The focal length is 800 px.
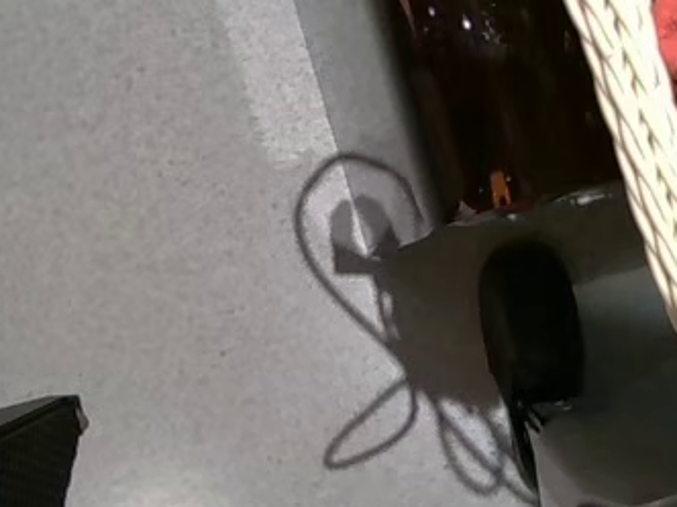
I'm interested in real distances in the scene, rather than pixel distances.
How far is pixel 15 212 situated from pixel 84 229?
0.066 meters

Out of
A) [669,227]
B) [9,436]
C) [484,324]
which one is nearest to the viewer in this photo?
[9,436]

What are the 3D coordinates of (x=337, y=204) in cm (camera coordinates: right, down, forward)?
(0.0, -3.7, 63.5)

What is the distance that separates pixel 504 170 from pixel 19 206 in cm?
53.1

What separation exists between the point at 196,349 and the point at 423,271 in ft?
0.641

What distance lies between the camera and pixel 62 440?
3.92 inches

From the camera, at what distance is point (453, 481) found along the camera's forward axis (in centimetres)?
62.4

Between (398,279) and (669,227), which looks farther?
(398,279)

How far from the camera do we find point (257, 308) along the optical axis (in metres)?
0.643

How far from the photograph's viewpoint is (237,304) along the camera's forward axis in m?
0.646

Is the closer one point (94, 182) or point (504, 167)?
point (504, 167)

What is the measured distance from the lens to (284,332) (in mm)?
641

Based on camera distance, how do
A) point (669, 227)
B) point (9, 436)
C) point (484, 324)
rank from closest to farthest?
point (9, 436)
point (669, 227)
point (484, 324)

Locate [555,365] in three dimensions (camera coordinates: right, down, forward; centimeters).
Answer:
(16.3, 8.5, 59.5)

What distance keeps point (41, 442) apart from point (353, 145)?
0.544m

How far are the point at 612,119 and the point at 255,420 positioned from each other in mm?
487

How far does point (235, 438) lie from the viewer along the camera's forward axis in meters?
0.650

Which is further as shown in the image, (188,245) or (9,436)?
(188,245)

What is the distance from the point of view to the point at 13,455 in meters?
0.088

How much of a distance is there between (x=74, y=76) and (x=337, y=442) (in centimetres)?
36.8

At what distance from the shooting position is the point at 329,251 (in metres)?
0.635

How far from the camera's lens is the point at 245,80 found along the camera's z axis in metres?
0.640

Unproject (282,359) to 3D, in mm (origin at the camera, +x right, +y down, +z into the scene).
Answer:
(-45, 87, 642)
